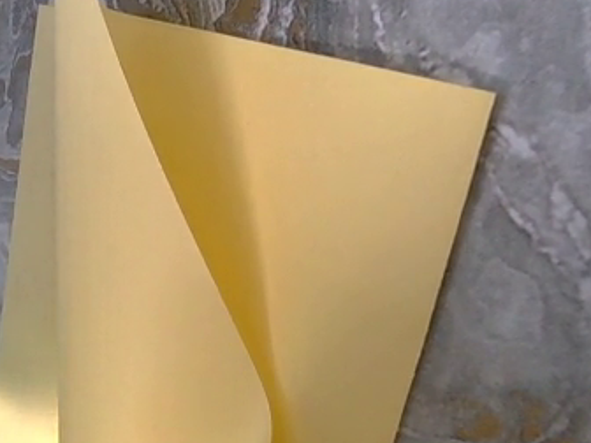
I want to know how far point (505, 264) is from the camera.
About 75 millimeters.
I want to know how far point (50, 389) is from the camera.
About 132 millimeters.
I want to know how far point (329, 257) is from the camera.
About 87 millimeters.
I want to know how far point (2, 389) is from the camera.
About 145 millimeters.
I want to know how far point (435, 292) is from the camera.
About 80 millimeters.
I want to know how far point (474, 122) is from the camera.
About 77 millimeters.
